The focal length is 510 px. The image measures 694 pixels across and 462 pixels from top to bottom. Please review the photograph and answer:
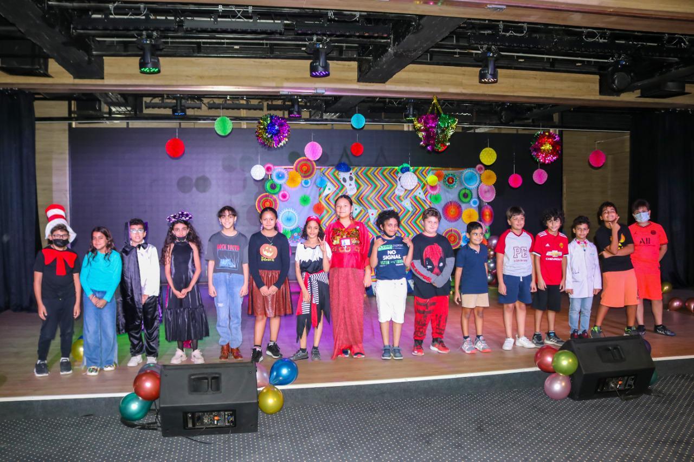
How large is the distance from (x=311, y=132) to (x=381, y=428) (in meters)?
6.77

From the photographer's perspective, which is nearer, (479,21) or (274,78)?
(479,21)

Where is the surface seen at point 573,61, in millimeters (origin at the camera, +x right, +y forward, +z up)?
(3053, 6797, 2283)

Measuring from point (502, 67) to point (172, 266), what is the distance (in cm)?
457

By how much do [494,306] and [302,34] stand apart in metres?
4.48

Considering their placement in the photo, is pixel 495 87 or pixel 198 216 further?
pixel 198 216

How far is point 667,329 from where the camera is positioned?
213 inches

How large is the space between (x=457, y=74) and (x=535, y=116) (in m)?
3.00

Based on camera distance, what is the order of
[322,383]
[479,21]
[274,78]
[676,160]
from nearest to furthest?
[322,383] → [479,21] → [274,78] → [676,160]

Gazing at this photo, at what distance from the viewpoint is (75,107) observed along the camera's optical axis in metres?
9.02

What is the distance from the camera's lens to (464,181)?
9.53 meters

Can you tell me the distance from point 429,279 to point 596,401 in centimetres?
161

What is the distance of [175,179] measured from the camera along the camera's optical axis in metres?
9.16

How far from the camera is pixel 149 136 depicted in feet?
29.7

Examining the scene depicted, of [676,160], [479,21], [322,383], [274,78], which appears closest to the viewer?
[322,383]

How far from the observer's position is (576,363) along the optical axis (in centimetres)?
375

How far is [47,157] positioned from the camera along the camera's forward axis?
9031mm

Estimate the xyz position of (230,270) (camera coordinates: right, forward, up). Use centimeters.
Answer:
(-101, 435, -34)

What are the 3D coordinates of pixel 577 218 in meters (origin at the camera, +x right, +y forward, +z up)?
(2.25, 4.93, 0.12)

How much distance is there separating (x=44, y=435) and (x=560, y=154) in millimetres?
9386

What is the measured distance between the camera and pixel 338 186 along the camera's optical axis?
911cm

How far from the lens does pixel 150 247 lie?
445 centimetres
